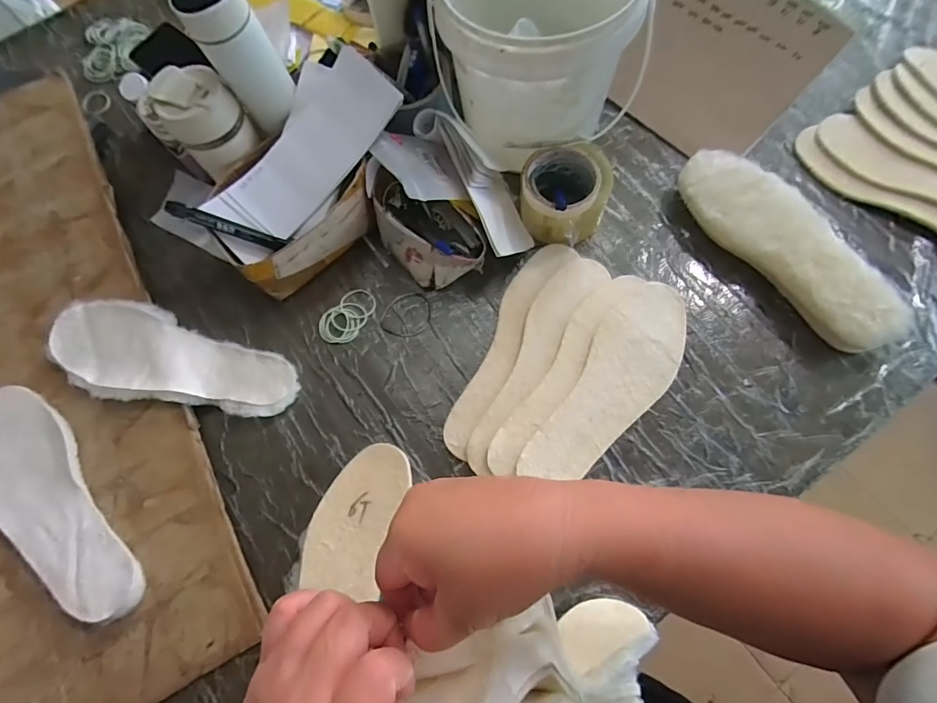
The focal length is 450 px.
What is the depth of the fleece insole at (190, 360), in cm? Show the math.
Edge pixels: (48, 340), (297, 373)
Actual size ≈ 29.2 cm
Apparent size = √((297 - 48)² + (373 - 340)²) = 251 px
Depth = focal length · actual size / apparent size = 450 · 29.2 / 251 = 52.4 cm
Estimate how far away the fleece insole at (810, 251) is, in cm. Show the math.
Edge pixels: (691, 157), (896, 342)
Actual size ≈ 31.8 cm
Apparent size = √((896 - 691)² + (342 - 157)²) = 276 px
Depth = focal length · actual size / apparent size = 450 · 31.8 / 276 = 51.8 cm
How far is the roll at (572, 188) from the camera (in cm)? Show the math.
Edge pixels: (570, 144), (570, 246)
Actual size ≈ 12.1 cm
Apparent size = 246 - 144 = 102 px
Depth = focal length · actual size / apparent size = 450 · 12.1 / 102 = 53.4 cm
